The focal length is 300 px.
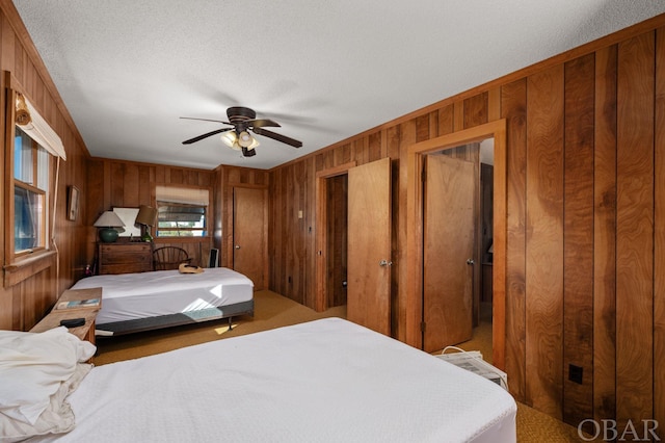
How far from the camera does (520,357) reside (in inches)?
86.1

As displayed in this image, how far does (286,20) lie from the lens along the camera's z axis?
5.36 ft

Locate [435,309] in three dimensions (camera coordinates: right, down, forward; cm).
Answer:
(107, 91, 307)

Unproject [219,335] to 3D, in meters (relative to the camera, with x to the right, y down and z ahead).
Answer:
(-1.33, 1.34, 3.50)

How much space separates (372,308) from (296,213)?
2.29 meters

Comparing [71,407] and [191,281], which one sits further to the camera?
[191,281]

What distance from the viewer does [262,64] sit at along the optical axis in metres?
2.09

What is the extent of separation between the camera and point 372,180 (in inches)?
132

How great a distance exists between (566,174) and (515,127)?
0.50 m

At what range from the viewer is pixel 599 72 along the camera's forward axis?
1.84 metres

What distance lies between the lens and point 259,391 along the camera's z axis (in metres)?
1.17

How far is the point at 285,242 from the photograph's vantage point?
17.8 ft

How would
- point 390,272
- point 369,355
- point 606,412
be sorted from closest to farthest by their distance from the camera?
1. point 369,355
2. point 606,412
3. point 390,272

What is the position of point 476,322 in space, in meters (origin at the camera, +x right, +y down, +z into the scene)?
(1.87, 1.32, 3.86)

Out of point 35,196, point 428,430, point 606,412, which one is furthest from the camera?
point 35,196

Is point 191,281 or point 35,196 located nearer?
point 35,196

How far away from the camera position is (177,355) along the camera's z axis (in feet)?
4.83

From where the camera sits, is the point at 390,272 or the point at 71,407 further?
the point at 390,272

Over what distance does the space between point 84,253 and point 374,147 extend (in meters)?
4.71

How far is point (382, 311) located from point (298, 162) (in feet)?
9.34

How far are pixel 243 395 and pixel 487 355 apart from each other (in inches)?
106

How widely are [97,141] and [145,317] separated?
259 cm

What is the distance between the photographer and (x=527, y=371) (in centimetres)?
215
